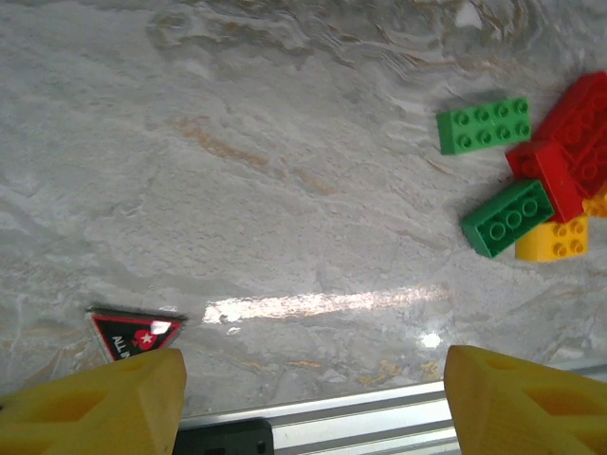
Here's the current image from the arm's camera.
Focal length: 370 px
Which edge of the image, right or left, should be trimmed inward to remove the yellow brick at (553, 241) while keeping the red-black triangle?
right
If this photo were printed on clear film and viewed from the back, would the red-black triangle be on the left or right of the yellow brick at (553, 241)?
right
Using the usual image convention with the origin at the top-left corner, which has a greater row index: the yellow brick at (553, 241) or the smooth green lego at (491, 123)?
the yellow brick
